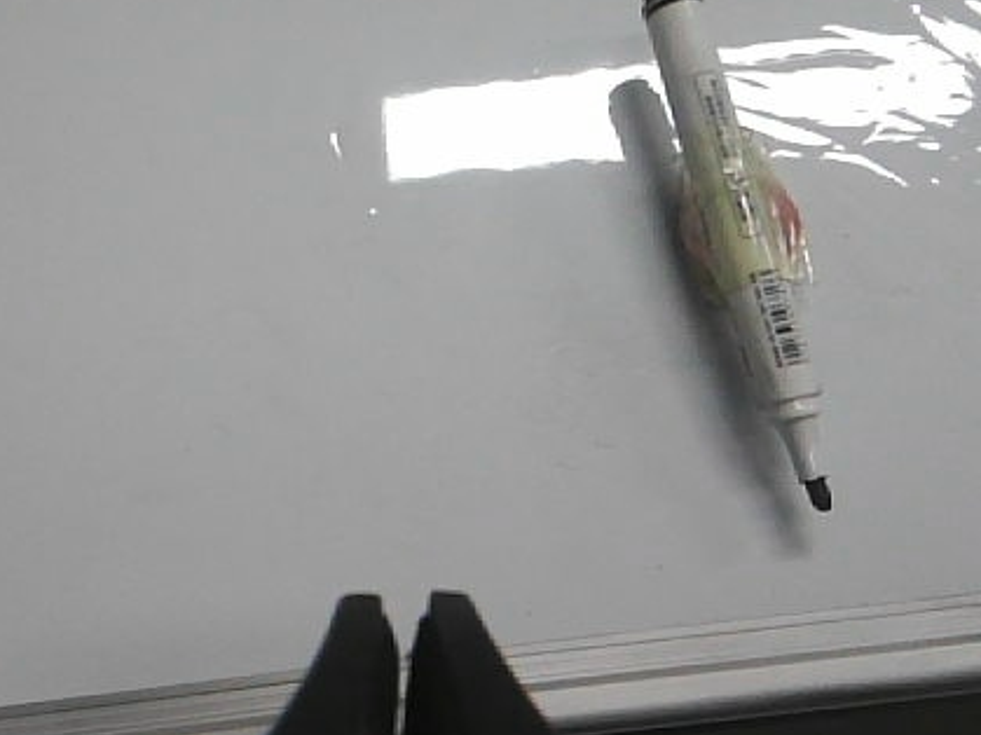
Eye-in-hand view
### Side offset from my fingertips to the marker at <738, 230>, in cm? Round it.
right 9

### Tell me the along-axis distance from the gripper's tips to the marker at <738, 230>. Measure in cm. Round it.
18

